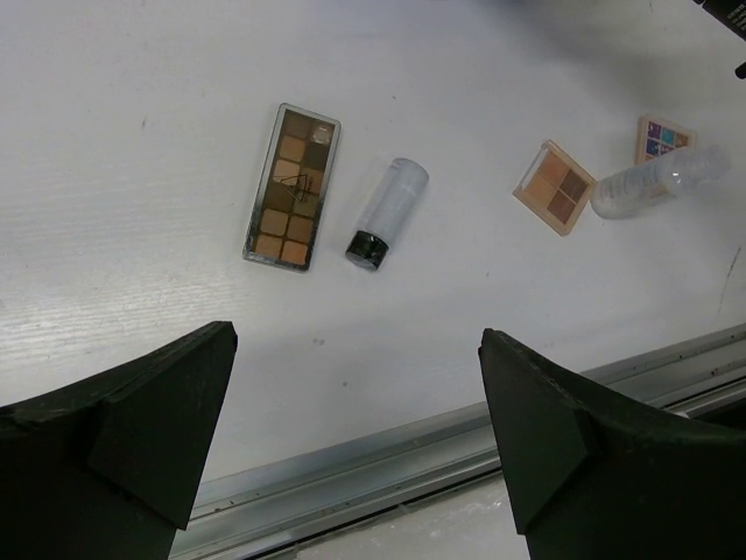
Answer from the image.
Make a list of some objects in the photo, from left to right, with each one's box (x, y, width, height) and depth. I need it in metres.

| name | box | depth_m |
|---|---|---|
| small square eyeshadow palette | [244, 104, 98, 168] | 0.361 |
| black object | [346, 231, 43, 39] | 0.352 |
| clear plastic bottle | [346, 158, 83, 112] | 0.362 |
| small square eyeshadow palette | [514, 141, 82, 95] | 0.440 |
| clear plastic bottle | [591, 145, 140, 74] | 0.421 |
| small square eyeshadow palette | [635, 116, 62, 48] | 0.488 |

